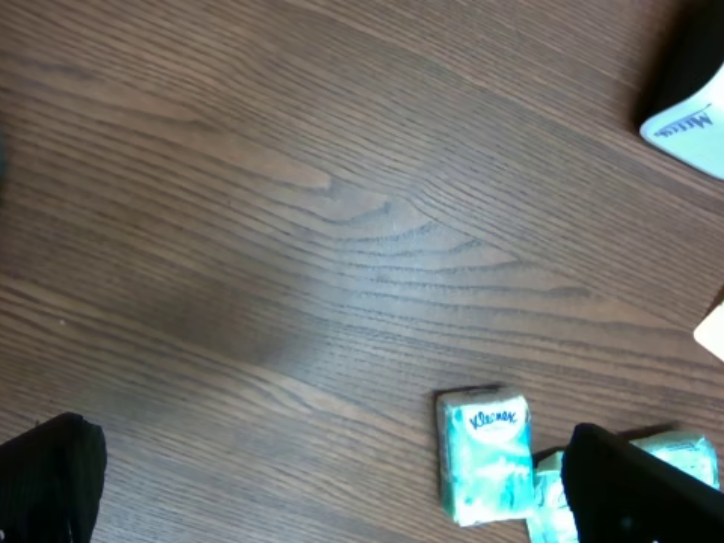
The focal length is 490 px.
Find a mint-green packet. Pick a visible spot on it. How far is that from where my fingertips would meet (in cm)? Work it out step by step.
Where the fingertips would meet: pixel (324, 446), depth ≈ 9.5 cm
Mint-green packet: pixel (483, 414), depth ≈ 28.7 cm
Forward = object depth - fingertip depth = 28.7 - 9.5 = 19.2 cm
Right of the fingertips ≈ 9.1 cm
Down from the fingertips ≈ 4.9 cm
Total distance = √(forward² + right² + down²) = √(19.2² + 9.1² + 4.9²) = 21.8 cm
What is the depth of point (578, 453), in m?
0.092
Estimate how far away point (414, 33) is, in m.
0.299
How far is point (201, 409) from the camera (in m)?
0.292
